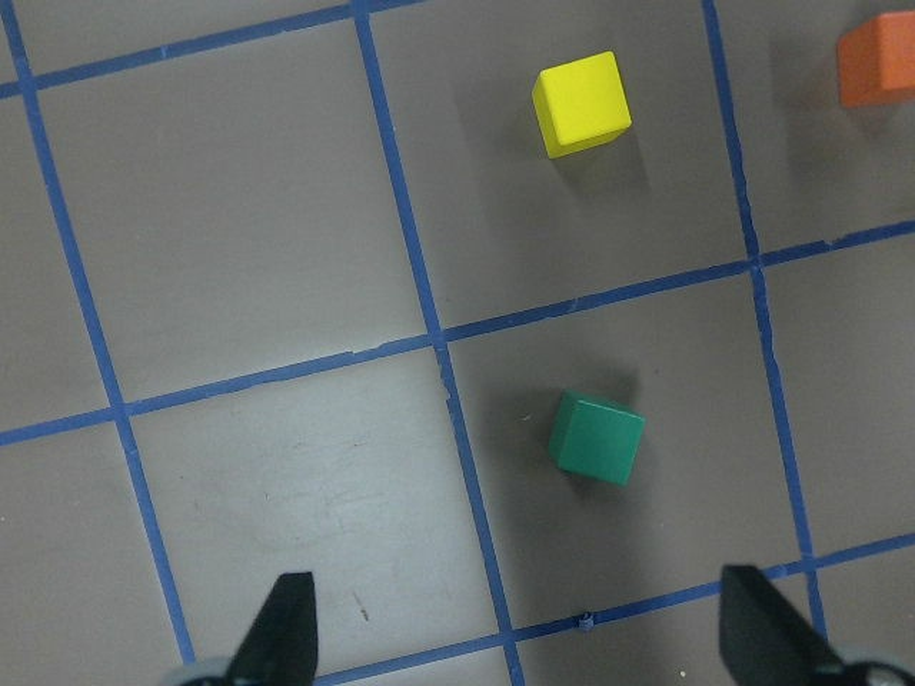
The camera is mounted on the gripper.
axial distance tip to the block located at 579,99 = 0.29 m
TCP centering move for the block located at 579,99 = Right 0.06 m, then up 0.19 m
